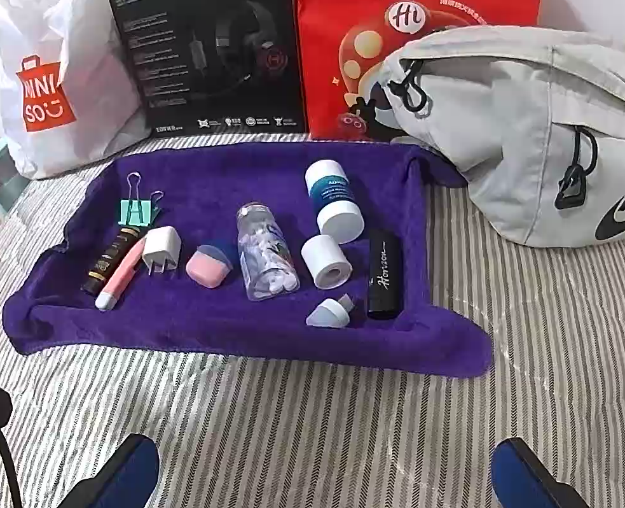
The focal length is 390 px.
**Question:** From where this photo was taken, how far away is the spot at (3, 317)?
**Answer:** ~269 mm

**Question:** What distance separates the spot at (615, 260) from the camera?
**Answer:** ~299 mm

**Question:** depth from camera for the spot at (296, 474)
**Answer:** ~211 mm

